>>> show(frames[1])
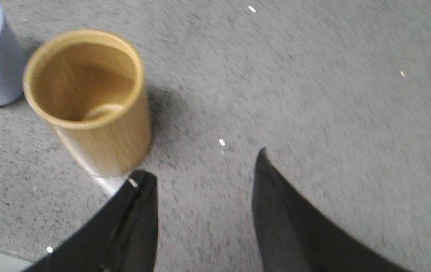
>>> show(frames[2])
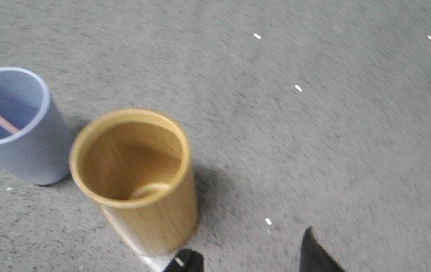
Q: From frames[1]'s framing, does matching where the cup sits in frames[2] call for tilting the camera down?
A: No.
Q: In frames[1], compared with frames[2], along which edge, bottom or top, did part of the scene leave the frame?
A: Top.
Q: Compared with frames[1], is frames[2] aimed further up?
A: Yes.
